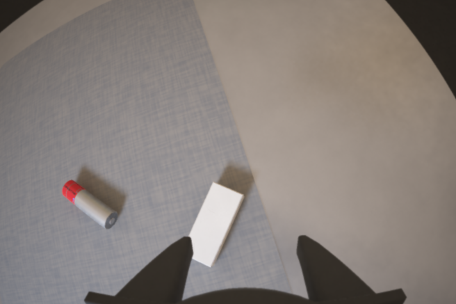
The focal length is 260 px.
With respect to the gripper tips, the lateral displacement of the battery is 155 mm left.
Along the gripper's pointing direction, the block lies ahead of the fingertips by 86 mm.
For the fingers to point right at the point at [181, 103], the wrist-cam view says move up.
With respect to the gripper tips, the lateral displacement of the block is 26 mm left.
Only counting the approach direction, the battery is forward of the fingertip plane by 96 mm.
